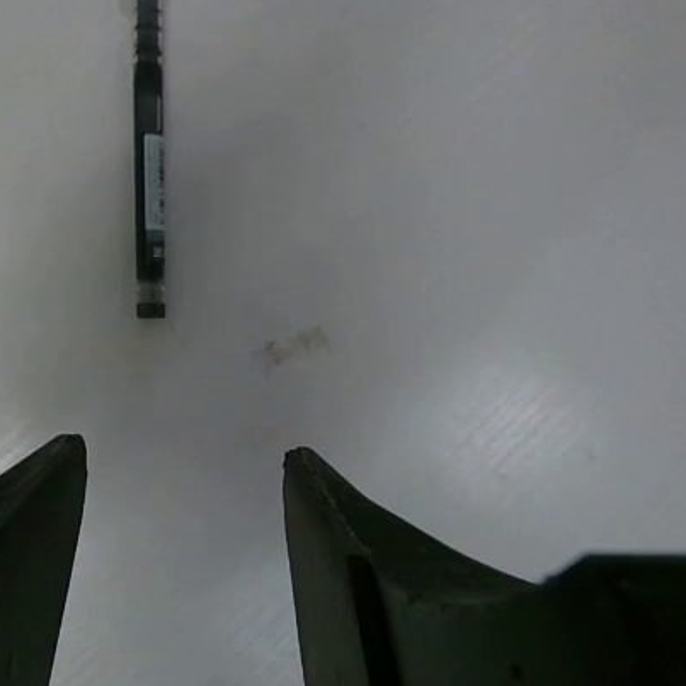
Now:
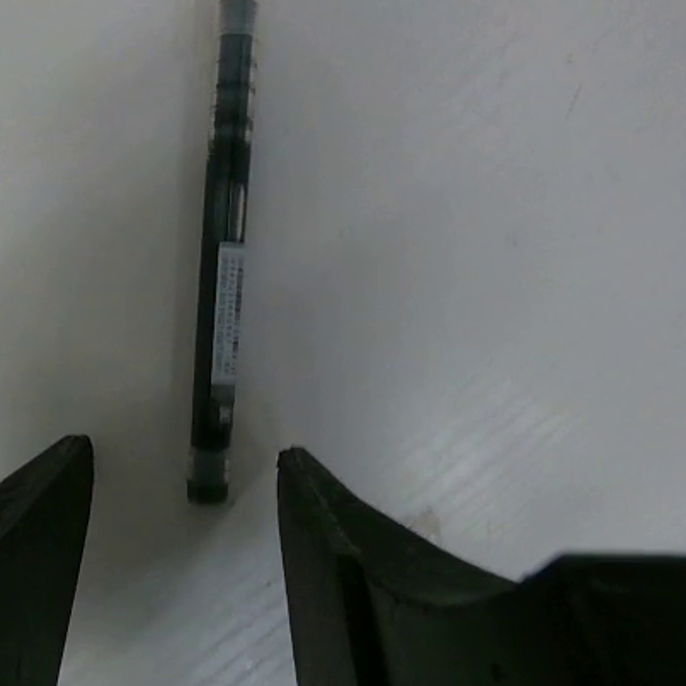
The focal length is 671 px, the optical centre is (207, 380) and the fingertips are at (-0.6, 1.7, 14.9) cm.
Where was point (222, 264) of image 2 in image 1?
[147, 148]
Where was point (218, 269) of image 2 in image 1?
[145, 152]
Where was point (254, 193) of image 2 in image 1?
[170, 105]
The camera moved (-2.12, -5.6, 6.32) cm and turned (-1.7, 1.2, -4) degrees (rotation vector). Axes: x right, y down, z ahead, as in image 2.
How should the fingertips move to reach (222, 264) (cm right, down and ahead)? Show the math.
In image 1: (147, 148)
Lens distortion: small
With the camera's turn undone = (147, 148) rotated by (1.7, -1.2, 4) degrees = (149, 121)
Parallax in y = 121 - 264 = -143 px
Pixels from centre = 121 - 380 = -259 px
Depth = (focal length * move down - pixels from centre * move ahead) / parallax = (671 * (-5.6) - (-259) * 6.32) / (-143) = (-3757.6 - (-1636.88)) / (-143) = -2120.72 / (-143) = 14.8 cm
Right of the camera = (x - centre x) * depth / focal length = (222 - 207) * 14.8 / 671 = 0.3 cm
Down from the camera = (y - centre y) * depth / focal length = (264 - 380) * 14.8 / 671 = -2.6 cm
From the fingertips = (right, down, depth) - fingertips = (0.3, -2.6, 14.8) - (-0.6, 1.7, 14.9) = (0.9, -4.3, -0.1) cm
Would closing now pinch that exact spot? no
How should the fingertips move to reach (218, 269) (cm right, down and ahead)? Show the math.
In image 1: (145, 152)
Lens distortion: small
With the camera's turn undone = (145, 152) rotated by (1.7, -1.2, 4) degrees = (147, 125)
Parallax in y = 125 - 269 = -144 px
Pixels from centre = 125 - 380 = -255 px
Depth = (focal length * move down - pixels from centre * move ahead) / parallax = (671 * (-5.6) - (-255) * 6.32) / (-144) = (-3757.6 - (-1611.6)) / (-144) = -2146 / (-144) = 14.9 cm
Right of the camera = (x - centre x) * depth / focal length = (218 - 207) * 14.9 / 671 = 0.2 cm
Down from the camera = (y - centre y) * depth / focal length = (269 - 380) * 14.9 / 671 = -2.5 cm
From the fingertips = (right, down, depth) - fingertips = (0.2, -2.5, 14.9) - (-0.6, 1.7, 14.9) = (0.8, -4.2, 0.0) cm
Would closing now pinch that exact spot? no
